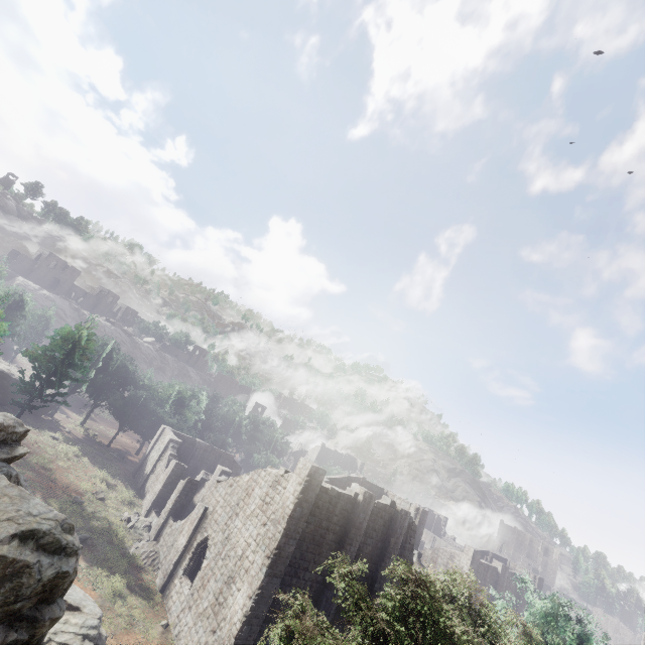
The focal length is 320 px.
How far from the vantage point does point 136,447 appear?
5412 centimetres

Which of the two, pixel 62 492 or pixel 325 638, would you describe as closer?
pixel 325 638

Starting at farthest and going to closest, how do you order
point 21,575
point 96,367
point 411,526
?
1. point 96,367
2. point 411,526
3. point 21,575

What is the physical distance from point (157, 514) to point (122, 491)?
206 inches

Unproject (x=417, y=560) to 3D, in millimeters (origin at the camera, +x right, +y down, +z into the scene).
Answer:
(9021, 22576, 30547)

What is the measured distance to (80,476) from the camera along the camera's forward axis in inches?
1208

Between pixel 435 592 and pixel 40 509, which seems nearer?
pixel 40 509

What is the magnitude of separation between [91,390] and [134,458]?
1213cm

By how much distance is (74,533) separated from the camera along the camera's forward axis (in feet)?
24.2

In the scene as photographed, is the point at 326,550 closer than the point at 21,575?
No

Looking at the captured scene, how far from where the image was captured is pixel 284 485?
66.1ft

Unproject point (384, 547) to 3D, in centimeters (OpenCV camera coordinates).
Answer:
(438, 1592, 2280)

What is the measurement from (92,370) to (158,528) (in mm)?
24125

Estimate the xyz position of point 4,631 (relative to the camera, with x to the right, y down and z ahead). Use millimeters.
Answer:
(-5650, 5489, 5730)

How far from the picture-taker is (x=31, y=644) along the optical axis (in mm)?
6312

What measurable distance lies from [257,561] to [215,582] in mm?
4431

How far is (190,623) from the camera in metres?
19.5

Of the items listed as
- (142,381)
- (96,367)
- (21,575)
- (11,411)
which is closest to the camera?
(21,575)

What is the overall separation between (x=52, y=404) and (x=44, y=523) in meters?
43.0

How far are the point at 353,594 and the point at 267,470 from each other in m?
12.1

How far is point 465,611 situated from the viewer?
1441cm

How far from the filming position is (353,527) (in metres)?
20.8

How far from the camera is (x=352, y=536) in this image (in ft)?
68.0
